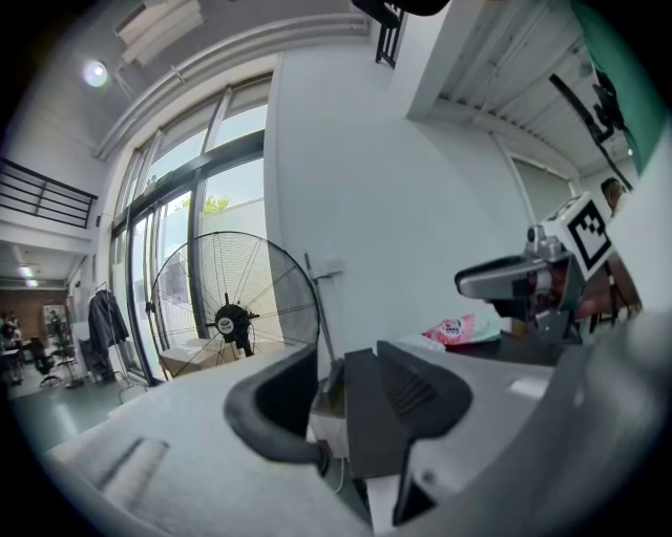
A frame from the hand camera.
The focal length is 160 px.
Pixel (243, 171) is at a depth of 1285 millimeters.
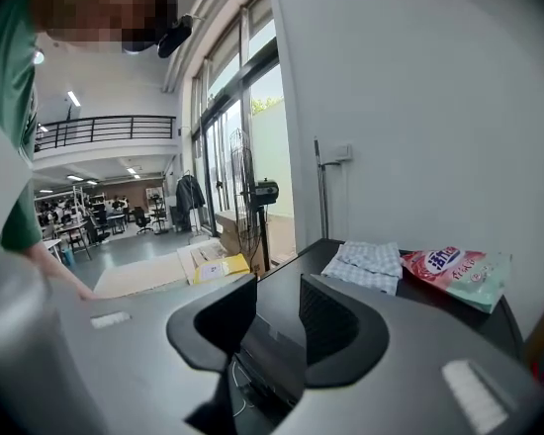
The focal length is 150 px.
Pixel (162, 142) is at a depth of 3274 millimeters.
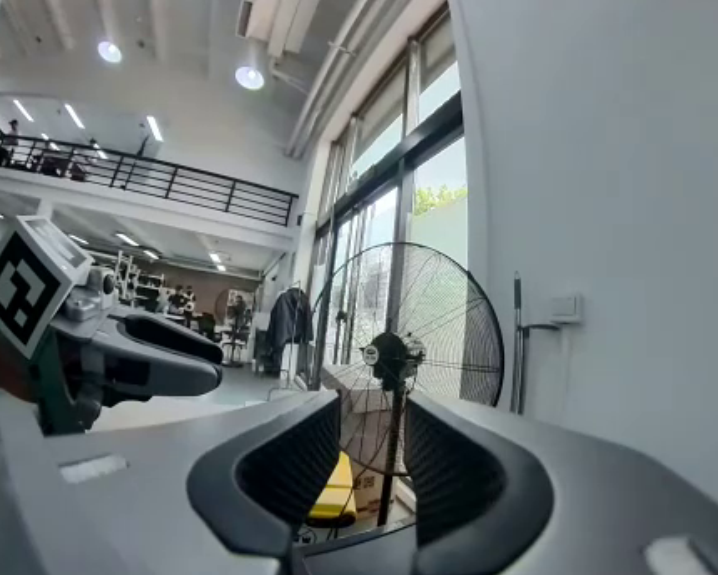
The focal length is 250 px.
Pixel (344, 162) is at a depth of 3400 millimeters.
